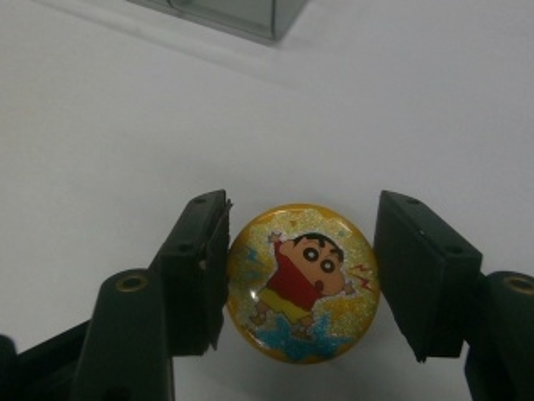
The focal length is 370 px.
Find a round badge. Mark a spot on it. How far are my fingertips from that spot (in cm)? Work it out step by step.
Where the fingertips would meet: at (294, 223), depth ~ 11.2 cm
Round badge: at (302, 268), depth ~ 8.6 cm
Ahead = object depth - fingertip depth = 8.6 - 11.2 = -2.6 cm
Right of the fingertips ~ 0.0 cm
Down from the fingertips ~ 0.9 cm
Total distance = sqrt(ahead**2 + right**2 + down**2) = sqrt((-2.6)**2 + 0.0**2 + 0.9**2) = 2.8 cm
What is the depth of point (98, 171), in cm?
15.9
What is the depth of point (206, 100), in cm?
17.8
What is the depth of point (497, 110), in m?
0.18
